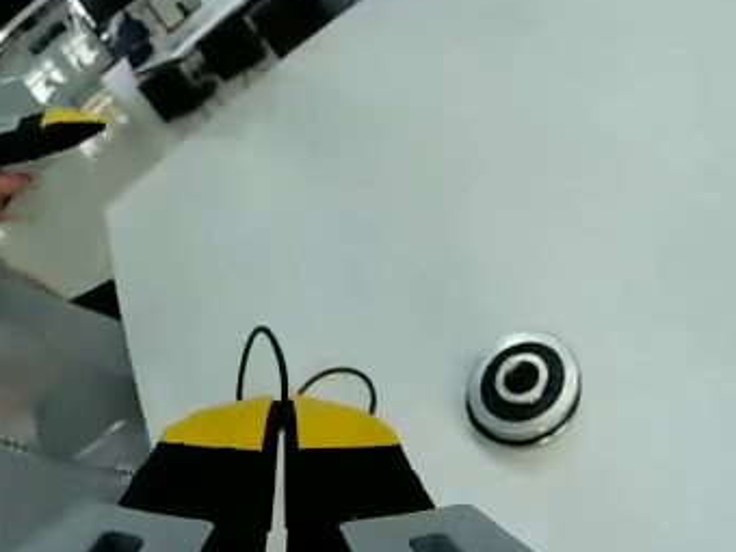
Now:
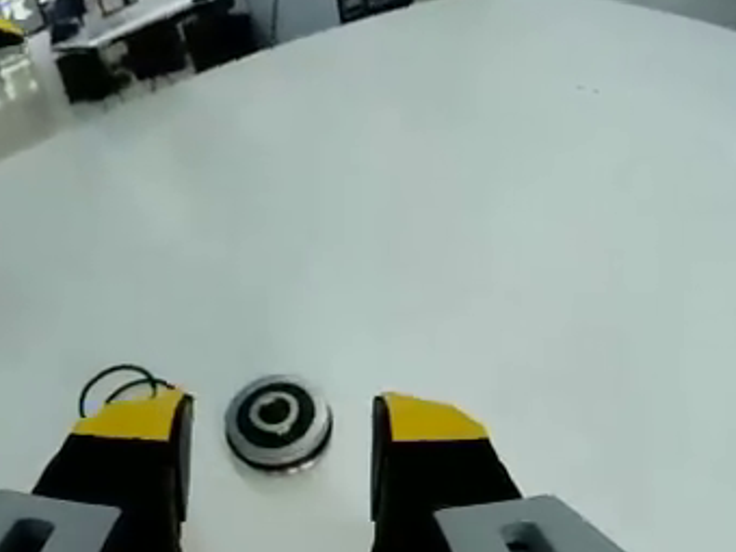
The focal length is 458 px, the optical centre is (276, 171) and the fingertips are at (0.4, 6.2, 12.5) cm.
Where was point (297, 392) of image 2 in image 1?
[541, 351]
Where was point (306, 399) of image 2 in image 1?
[552, 357]
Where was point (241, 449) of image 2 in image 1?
[489, 427]
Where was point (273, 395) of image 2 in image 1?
[516, 359]
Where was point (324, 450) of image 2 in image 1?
[575, 412]
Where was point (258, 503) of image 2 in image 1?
[514, 484]
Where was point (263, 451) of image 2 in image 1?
[514, 425]
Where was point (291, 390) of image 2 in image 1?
[534, 350]
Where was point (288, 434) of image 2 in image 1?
[540, 400]
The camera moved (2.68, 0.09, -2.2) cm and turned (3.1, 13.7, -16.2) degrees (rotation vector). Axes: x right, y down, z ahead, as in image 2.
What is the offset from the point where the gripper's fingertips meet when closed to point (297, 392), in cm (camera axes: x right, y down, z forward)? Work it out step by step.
Same point in image 1: (541, 351)
Lens distortion: too large to triangulate
Depth ≈ 16.8 cm
Right of the camera ≈ 0.9 cm
Down from the camera ≈ 8.9 cm
From the fingertips = (right, down, depth) − fingertips = (0.9, 8.9, 16.8) − (0.4, 6.2, 12.5) = (0.5, 2.7, 4.3) cm
Between the fingers? no
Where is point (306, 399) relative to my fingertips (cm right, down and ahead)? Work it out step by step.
Same point in image 1: (552, 357)
Lens distortion: too large to triangulate
Depth ≈ 16.4 cm
Right of the camera ≈ 1.2 cm
Down from the camera ≈ 9.0 cm
From the fingertips = (right, down, depth) − fingertips = (1.2, 9.0, 16.4) − (0.4, 6.2, 12.5) = (0.8, 2.8, 3.9) cm
Between the fingers? no
